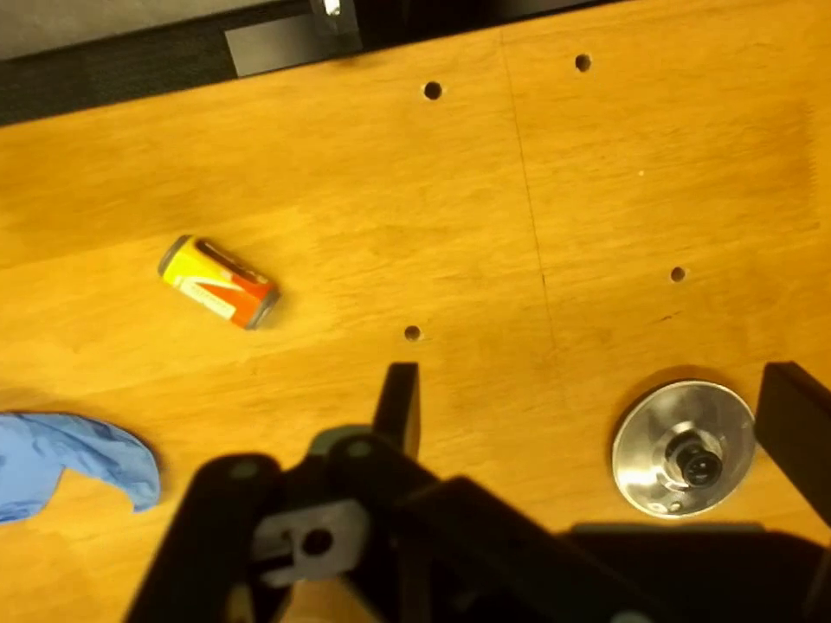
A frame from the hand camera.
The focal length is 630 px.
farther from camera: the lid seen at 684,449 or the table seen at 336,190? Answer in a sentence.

Given the lid seen at 684,449 and the table seen at 336,190, the farther one from the lens is the lid.

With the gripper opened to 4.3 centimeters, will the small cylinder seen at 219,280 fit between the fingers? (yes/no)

yes

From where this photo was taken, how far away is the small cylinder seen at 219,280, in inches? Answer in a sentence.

From the lens, the small cylinder seen at 219,280 is about 12.6 inches away.

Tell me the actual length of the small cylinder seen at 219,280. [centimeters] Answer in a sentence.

Tip to tip, the small cylinder seen at 219,280 measures about 5.7 centimeters.

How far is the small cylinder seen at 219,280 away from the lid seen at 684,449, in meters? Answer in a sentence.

A string stretched from the small cylinder seen at 219,280 to the lid seen at 684,449 would measure 0.289 meters.

